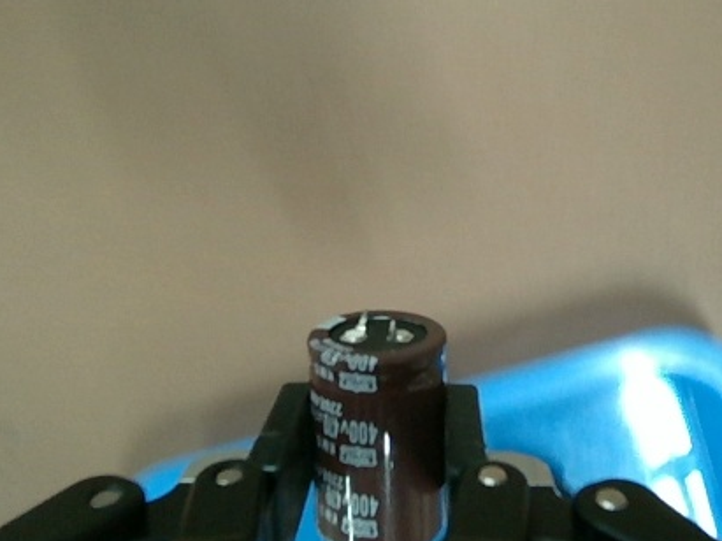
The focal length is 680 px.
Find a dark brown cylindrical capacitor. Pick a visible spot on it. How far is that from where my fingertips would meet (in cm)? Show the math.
Where the fingertips would meet: pixel (377, 447), depth ≈ 16.4 cm
Dark brown cylindrical capacitor: pixel (375, 429), depth ≈ 13.5 cm
Ahead = object depth - fingertip depth = 13.5 - 16.4 = -2.9 cm
Right of the fingertips ≈ 0.1 cm
Down from the fingertips ≈ -1.5 cm
Distance = sqrt(ahead^2 + right^2 + down^2) = sqrt((-2.9)^2 + 0.1^2 + (-1.5)^2) = 3.3 cm
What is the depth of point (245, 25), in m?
0.282
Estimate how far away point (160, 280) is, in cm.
29.2
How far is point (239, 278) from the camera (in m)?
0.289
